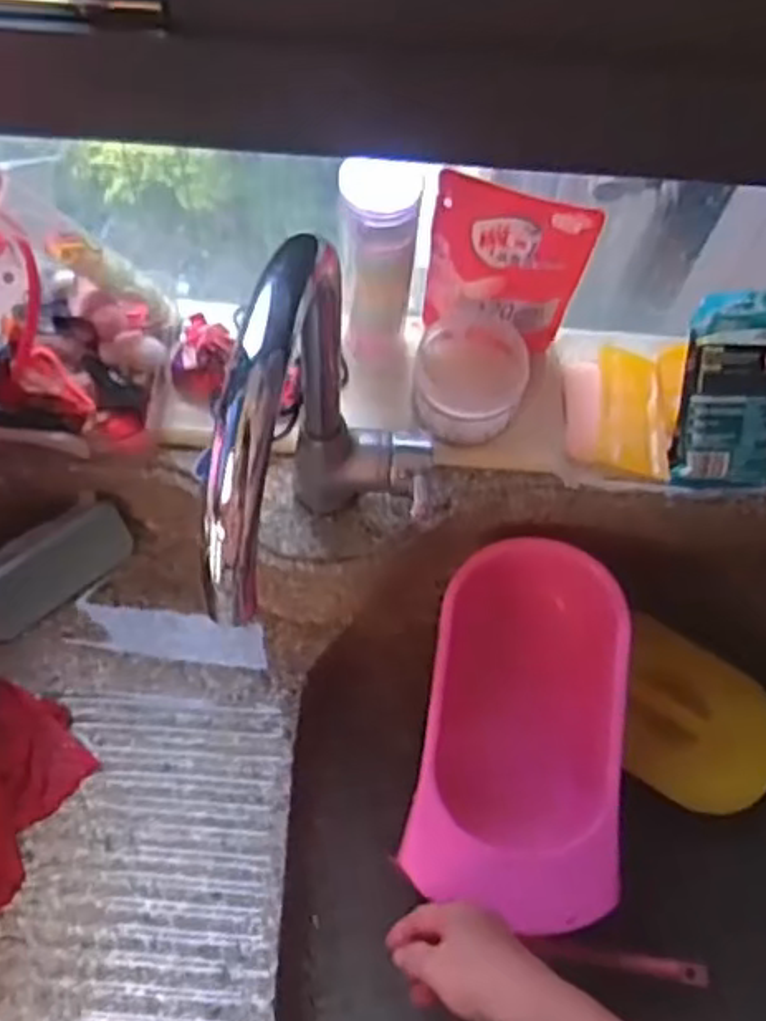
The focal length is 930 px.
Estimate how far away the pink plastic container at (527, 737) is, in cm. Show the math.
Opposite edges: (544, 538), (525, 936)
Actual span ≈ 31.9 cm
Apparent span = sqrt((544 - 525)^2 + (936 - 538)^2) = 398 px
Depth = focal length * actual span / apparent span = 930 * 31.9 / 398 = 74.5 cm
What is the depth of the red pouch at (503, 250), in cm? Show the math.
Opposite edges: (433, 213), (591, 257)
Actual span ≈ 11.9 cm
Apparent span = sqrt((591 - 433)^2 + (257 - 213)^2) = 164 px
Depth = focal length * actual span / apparent span = 930 * 11.9 / 164 = 67.5 cm
